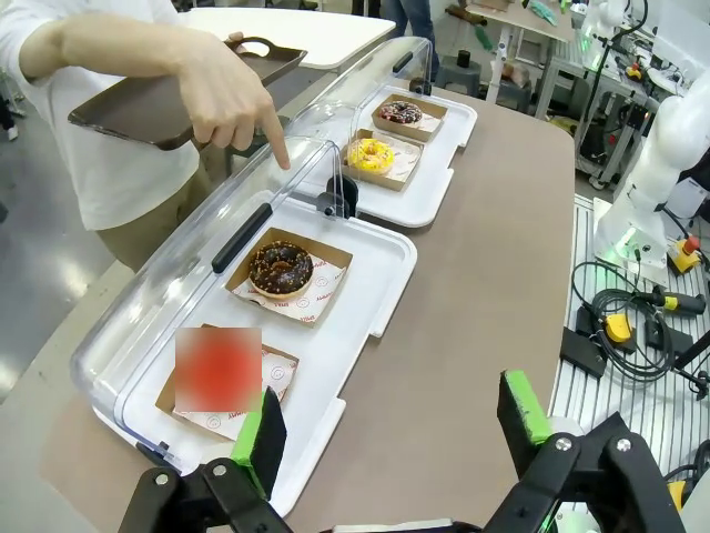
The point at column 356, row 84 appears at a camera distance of sixty centimetres.
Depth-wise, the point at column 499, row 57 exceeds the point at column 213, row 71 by one hundred fifty-one centimetres.
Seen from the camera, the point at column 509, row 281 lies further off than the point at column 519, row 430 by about fifty centimetres.
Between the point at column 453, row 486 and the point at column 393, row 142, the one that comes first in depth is the point at column 453, row 486.
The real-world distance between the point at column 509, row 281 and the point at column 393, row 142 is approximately thirty-seven centimetres.
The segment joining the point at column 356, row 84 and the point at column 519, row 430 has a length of sixty-one centimetres.
